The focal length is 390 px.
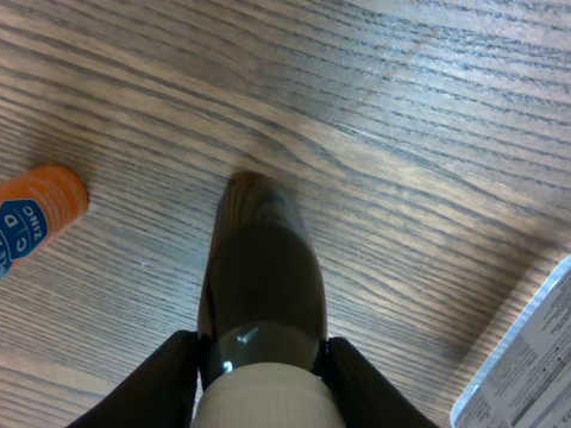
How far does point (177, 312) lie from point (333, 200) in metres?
0.089

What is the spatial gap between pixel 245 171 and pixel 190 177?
2.3 centimetres

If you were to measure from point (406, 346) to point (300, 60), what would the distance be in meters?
0.134

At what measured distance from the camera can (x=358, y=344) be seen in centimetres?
18.2

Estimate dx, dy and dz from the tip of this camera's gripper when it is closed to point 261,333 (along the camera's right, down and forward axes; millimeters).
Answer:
(2, -8, -11)

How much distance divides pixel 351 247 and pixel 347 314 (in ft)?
0.109

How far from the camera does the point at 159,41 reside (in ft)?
0.449

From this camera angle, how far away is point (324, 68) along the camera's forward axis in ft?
0.458

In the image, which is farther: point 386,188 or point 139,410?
point 386,188

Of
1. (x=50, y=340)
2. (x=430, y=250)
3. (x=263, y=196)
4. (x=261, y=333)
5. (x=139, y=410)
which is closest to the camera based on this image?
(x=139, y=410)

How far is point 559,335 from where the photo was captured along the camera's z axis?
135mm

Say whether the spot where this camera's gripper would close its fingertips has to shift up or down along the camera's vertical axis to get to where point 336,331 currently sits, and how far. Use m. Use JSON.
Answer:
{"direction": "down", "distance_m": 0.020}

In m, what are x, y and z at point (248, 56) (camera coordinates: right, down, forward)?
(-0.014, -0.057, 0.138)

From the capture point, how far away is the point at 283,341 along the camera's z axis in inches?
3.26

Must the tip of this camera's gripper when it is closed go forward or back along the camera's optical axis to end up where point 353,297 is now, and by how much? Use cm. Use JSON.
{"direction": "forward", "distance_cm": 7.8}

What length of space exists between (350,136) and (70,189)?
11.2 centimetres

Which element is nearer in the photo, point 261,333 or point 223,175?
point 261,333

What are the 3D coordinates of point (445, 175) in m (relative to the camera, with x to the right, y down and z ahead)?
(0.061, -0.015, 0.152)

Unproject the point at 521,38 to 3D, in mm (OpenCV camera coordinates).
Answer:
(80, -59, 135)

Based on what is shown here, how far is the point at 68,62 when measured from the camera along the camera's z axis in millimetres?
140

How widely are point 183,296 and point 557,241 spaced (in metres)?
0.159

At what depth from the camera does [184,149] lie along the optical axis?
151mm

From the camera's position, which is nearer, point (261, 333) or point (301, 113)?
point (261, 333)

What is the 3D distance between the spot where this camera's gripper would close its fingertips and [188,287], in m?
0.087

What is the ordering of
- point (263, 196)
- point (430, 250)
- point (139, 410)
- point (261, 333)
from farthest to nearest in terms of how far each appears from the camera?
point (430, 250) > point (263, 196) > point (261, 333) > point (139, 410)

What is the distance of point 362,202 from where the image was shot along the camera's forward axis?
0.515ft

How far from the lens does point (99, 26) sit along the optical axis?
0.135 m
